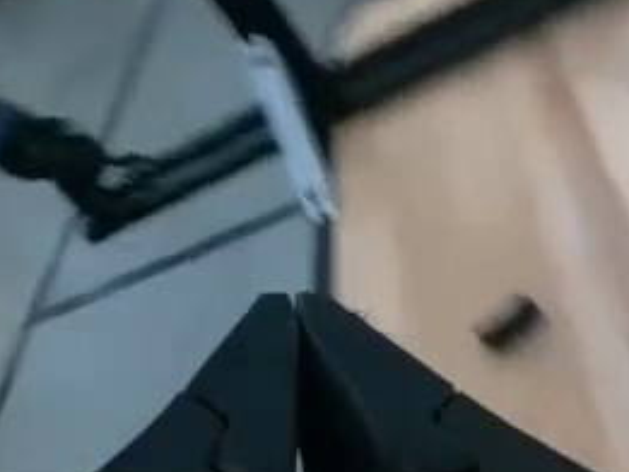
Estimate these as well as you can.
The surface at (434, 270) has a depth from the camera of 497 mm.
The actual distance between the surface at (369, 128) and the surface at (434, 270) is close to 186 mm.
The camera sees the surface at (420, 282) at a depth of 497 mm.
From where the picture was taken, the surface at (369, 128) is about 644 mm away.
